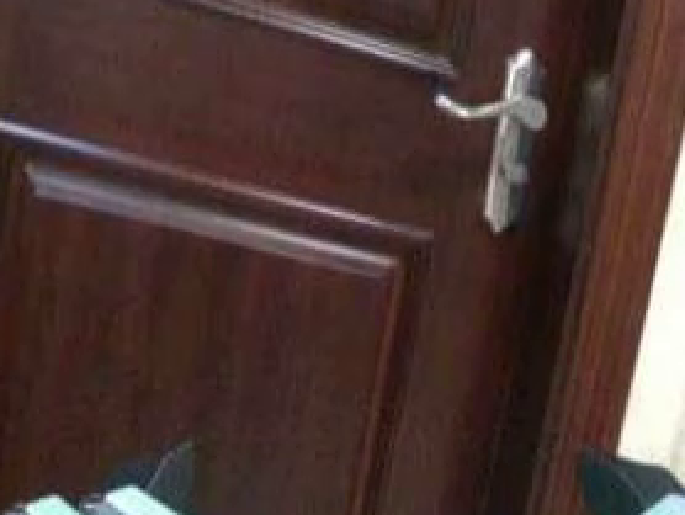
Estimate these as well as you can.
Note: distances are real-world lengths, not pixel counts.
I want to know how far point (x=6, y=479) is from point (x=498, y=134). Tell me briefly. Answer: Looks like 57.5 centimetres.
What is the depth value of point (x=6, y=479)? Tell me briefly. Answer: I'd say 83.2 centimetres.
Quick one: depth of point (x=314, y=489)? Tell me briefly. Answer: I'd say 88.7 centimetres.
What's the camera depth reading for point (x=498, y=134)? Tell me briefly. Answer: The depth is 84.5 centimetres.
how far apart point (x=314, y=489) and point (x=459, y=50)
Tell me briefly. Answer: Estimated: 38.6 centimetres.
Camera-to-point (x=225, y=457) range? Tell me briefly. Answer: The camera is 86.6 centimetres from point (x=225, y=457).
How far away from the viewer does point (x=459, y=50) sit? Tell me briefly. Answer: Roughly 83.2 centimetres.
